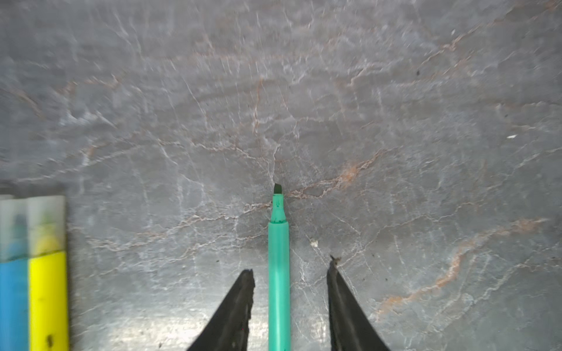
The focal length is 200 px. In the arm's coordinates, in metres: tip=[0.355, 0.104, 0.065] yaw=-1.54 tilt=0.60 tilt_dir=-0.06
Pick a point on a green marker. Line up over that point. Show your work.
Green marker: at (279, 282)
Going straight down, the gripper lands at: (281, 255)
Error right in the image ≈ -0.001 m
Error up in the image ≈ -0.016 m
Image right, in the arm's axes = (cos(yaw), sin(yaw)) = (cos(-1.54), sin(-1.54)) = (0.031, -1.000)
Image up, in the arm's axes = (-sin(yaw), cos(yaw)) = (1.000, 0.031)
Move = error right · image right + error up · image up = -0.001 · (0.031, -1.000) + (-0.016) · (1.000, 0.031) = (-0.016, 0.001) m
New position = tip + move = (0.355, 0.104) + (-0.016, 0.001) = (0.339, 0.105) m
Distance to move = √((-0.016)² + 0.001²) = 0.016 m
Lined up to begin with (within 0.02 m)? 0.016 < 0.02, so yes
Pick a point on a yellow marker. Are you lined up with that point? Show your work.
Yellow marker: at (53, 290)
Going straight down, the gripper lands at: (281, 255)
Error right in the image ≈ -0.145 m
Error up in the image ≈ -0.018 m
Image right, in the arm's axes = (cos(yaw), sin(yaw)) = (cos(-1.54), sin(-1.54)) = (0.031, -1.000)
Image up, in the arm's axes = (-sin(yaw), cos(yaw)) = (1.000, 0.031)
Move = error right · image right + error up · image up = -0.145 · (0.031, -1.000) + (-0.018) · (1.000, 0.031) = (-0.022, 0.144) m
New position = tip + move = (0.355, 0.104) + (-0.022, 0.144) = (0.333, 0.248) m
Distance to move = √((-0.022)² + 0.144²) = 0.146 m
Lined up (within 0.02 m)? 0.146 ≥ 0.02, so no
